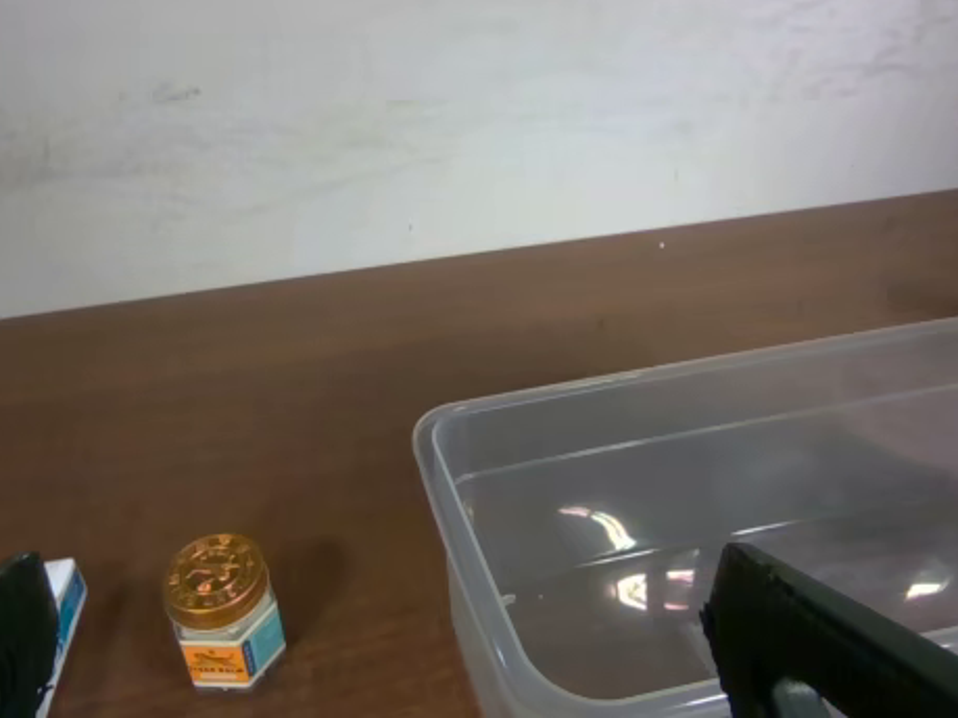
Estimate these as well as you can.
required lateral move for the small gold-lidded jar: left
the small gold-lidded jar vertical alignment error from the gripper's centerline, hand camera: down: 4.9 inches
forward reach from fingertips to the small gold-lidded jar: 4.4 inches
